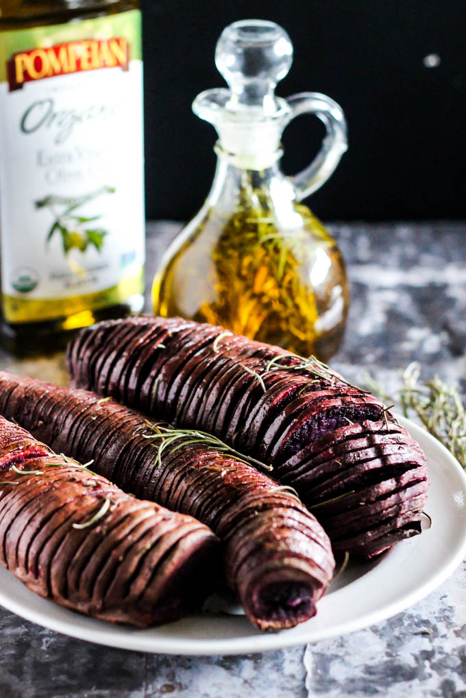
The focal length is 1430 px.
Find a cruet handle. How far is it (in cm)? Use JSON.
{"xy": [328, 142], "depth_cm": 76.8}
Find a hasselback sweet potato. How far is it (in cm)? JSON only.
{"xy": [269, 419], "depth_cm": 60.6}
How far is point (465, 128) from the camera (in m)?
1.008
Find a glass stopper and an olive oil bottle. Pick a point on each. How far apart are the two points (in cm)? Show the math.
Glass stopper: at (253, 61), depth ≈ 72.6 cm
Olive oil bottle: at (258, 210), depth ≈ 74.7 cm
Gap in the image plane ≈ 7.4 cm
Depth gap = 74.7 - 72.6 = 2.1 cm
Straight-line distance = √(gap in the image plane² + depth gap²) = √(7.4² + 2.1²) = 7.7 cm
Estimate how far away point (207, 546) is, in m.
0.552
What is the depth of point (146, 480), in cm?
60.2
